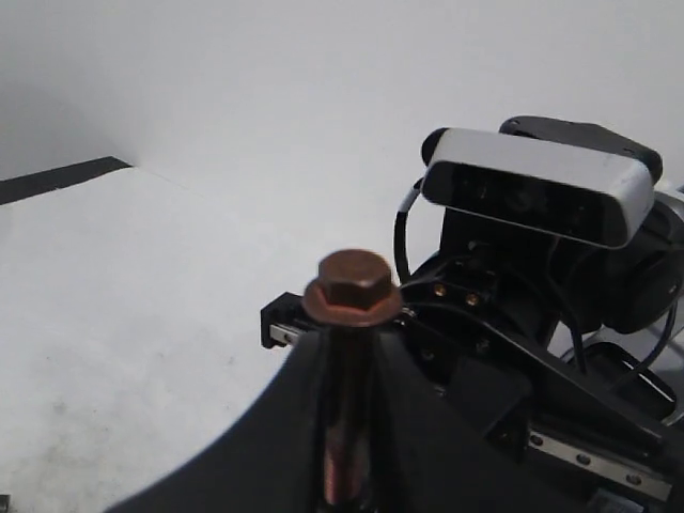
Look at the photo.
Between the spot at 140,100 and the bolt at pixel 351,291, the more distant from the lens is the spot at 140,100.
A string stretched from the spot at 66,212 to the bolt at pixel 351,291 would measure 67.3 cm.
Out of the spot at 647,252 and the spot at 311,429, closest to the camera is the spot at 311,429.
